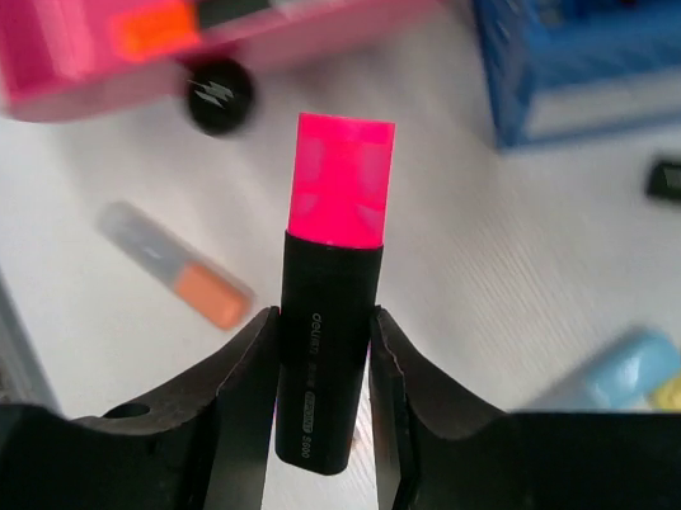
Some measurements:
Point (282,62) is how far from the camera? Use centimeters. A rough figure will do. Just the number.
20
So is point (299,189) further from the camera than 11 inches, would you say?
No
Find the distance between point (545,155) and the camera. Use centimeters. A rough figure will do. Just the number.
27
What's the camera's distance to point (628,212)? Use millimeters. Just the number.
263
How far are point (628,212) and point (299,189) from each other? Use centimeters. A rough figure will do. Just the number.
21
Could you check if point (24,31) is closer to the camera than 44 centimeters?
Yes
